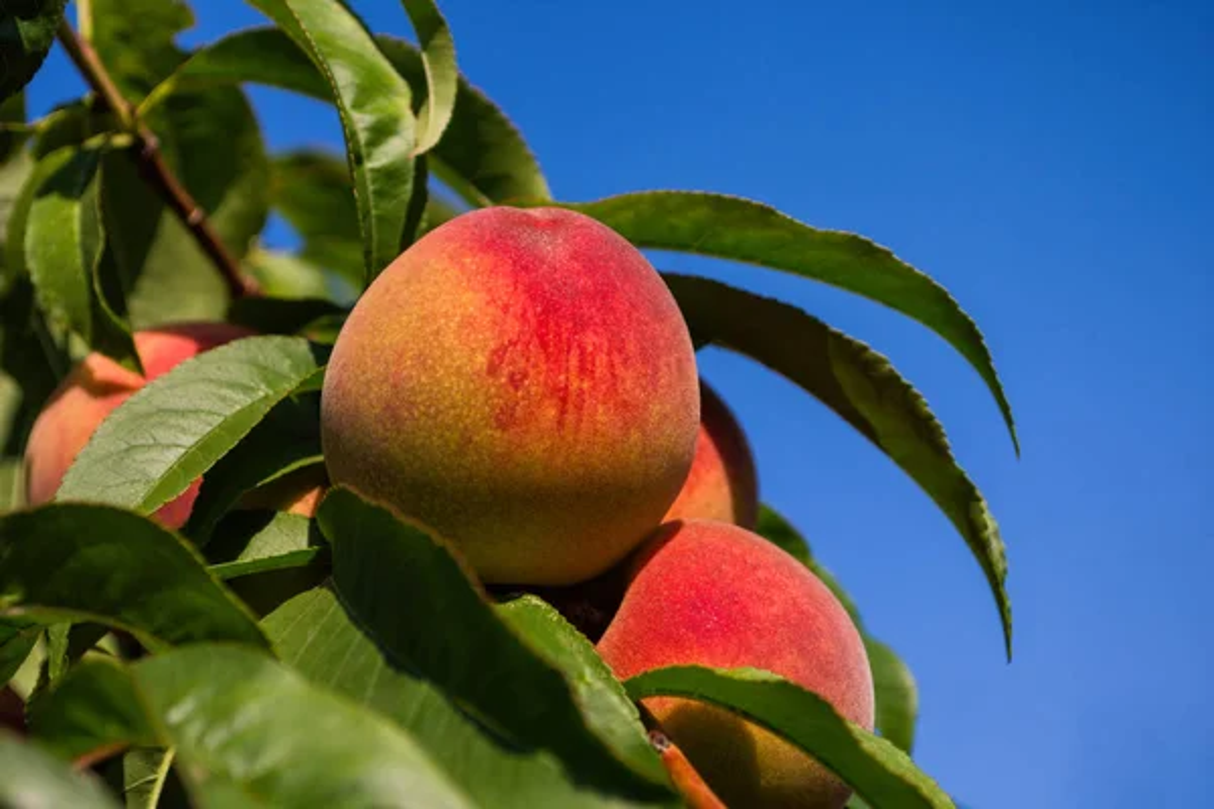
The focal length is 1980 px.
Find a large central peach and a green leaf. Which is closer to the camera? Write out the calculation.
Large central peach: pixel (516, 395), depth ≈ 35.5 cm
Green leaf: pixel (798, 259), depth ≈ 42.4 cm
Compare the depths: 35.5 < 42.4
Closer: large central peach
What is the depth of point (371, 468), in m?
0.364
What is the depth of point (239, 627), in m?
0.304
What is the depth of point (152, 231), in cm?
55.6
